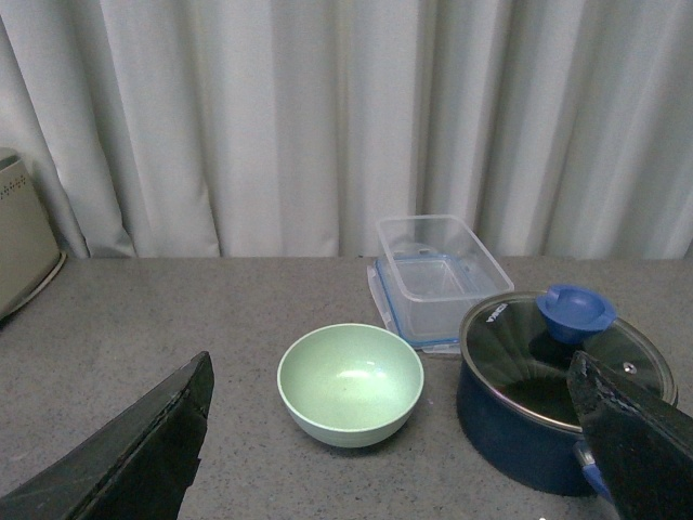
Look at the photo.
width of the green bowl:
128 millimetres
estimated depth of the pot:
319 millimetres
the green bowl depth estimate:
448 millimetres
